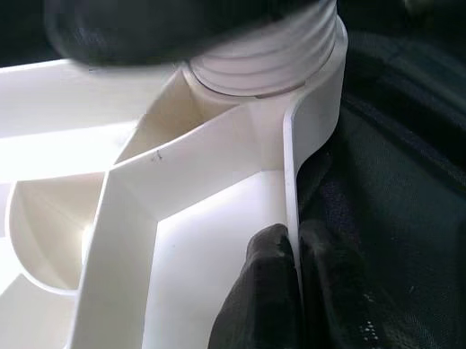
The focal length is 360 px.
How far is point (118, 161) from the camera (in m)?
0.127
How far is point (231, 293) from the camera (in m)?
0.070
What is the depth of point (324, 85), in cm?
11.4
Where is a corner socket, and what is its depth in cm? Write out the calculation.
Location: (261, 62)
Edges: (208, 88), (334, 31)
Size in pixels = √((334 - 208)² + (88 - 31)²) = 138 px
Actual size ≈ 4.3 cm
Distance from the camera = focal length × actual size / size in pixels = 360 × 4.3 / 138 = 11.2 cm
